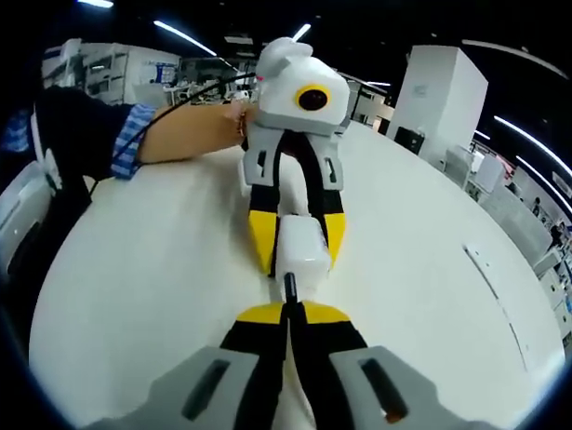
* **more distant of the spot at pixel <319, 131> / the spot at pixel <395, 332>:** The spot at pixel <319, 131>.
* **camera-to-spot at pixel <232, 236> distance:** 17 centimetres.
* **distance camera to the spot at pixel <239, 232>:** 18 centimetres.
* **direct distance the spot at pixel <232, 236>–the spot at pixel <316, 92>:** 14 centimetres.
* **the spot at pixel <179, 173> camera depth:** 25 centimetres.
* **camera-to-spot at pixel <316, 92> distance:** 13 centimetres.
